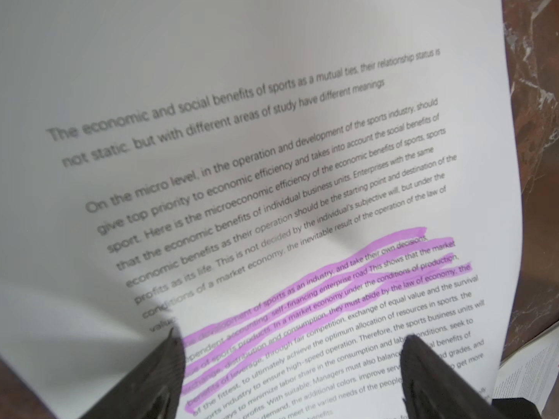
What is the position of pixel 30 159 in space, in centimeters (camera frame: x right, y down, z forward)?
(-6.3, -1.2, 6.8)

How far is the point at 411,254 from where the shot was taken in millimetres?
142

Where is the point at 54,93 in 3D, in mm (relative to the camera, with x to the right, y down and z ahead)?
(-56, -27, 66)

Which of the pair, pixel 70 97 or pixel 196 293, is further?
pixel 196 293

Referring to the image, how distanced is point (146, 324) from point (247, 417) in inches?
2.85

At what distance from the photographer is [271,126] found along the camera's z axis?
91 mm

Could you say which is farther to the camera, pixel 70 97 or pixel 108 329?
pixel 108 329

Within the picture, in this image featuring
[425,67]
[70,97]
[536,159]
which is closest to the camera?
[70,97]

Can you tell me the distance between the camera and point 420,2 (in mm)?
100

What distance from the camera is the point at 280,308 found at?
0.116 meters

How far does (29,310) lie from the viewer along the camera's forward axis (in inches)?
3.04

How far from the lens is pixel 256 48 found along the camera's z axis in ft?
0.266

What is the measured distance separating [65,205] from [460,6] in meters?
0.165

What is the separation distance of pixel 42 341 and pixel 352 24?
14.0cm

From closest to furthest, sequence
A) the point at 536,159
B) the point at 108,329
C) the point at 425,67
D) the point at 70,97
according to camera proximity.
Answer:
the point at 70,97 < the point at 108,329 < the point at 425,67 < the point at 536,159

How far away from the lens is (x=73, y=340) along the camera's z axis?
84 millimetres

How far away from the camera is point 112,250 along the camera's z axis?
0.082m

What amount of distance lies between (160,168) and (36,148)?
0.028 metres

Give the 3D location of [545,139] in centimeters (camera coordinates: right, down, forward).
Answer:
(18.9, -4.7, 17.5)

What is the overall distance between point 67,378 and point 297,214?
92mm

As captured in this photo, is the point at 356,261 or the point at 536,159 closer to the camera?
the point at 356,261

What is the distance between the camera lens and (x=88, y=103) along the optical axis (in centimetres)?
6.9

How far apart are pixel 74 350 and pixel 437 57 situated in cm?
17.3
